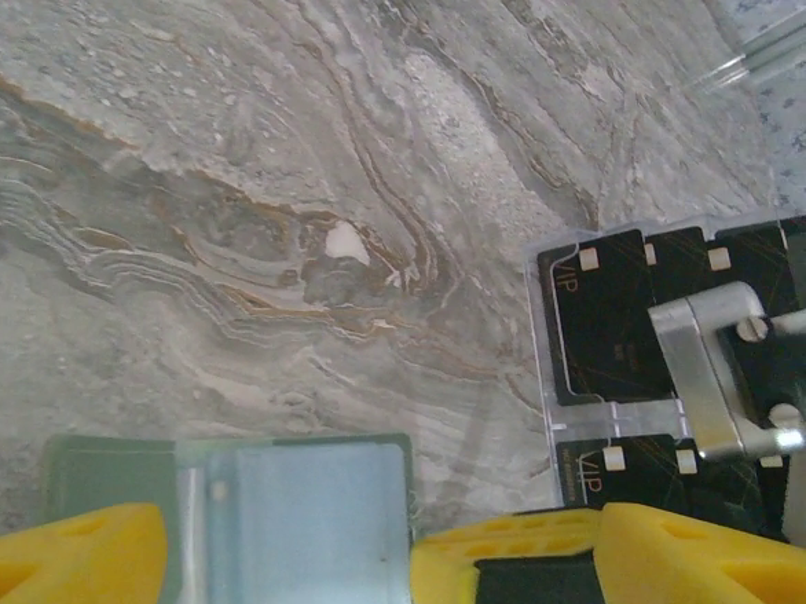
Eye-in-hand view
the credit cards @ column 607, row 310 left/right from fingers: Right by 4.6 inches.
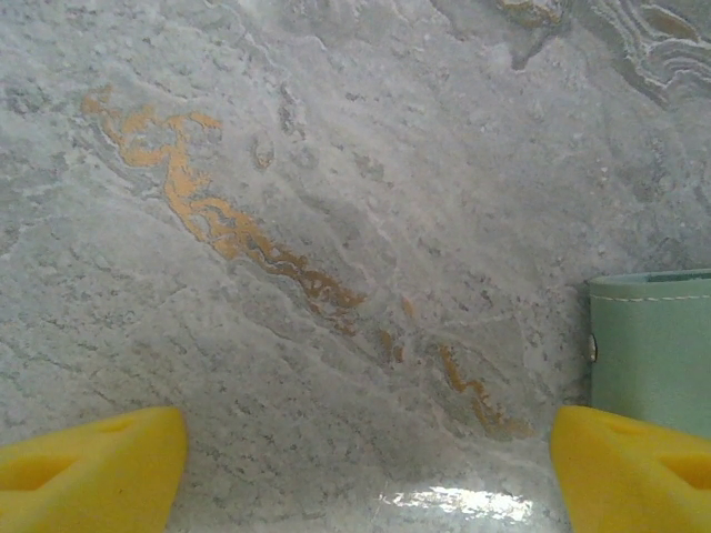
the card holder @ column 657, row 351 left/right from fingers: Right by 2.5 inches.
